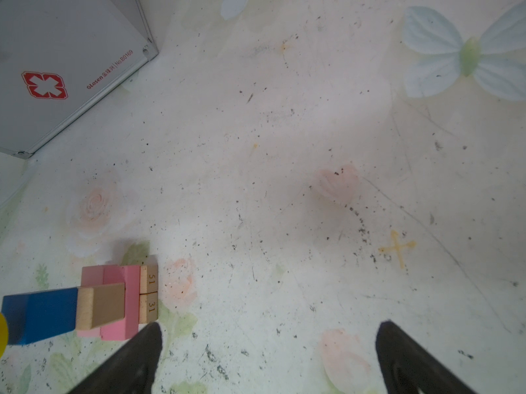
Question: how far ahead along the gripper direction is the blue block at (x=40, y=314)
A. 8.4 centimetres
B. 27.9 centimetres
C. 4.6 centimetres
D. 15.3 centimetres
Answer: C

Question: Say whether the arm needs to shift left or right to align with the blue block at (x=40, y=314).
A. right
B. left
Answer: B

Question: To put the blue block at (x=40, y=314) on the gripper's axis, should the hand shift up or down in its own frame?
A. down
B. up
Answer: A

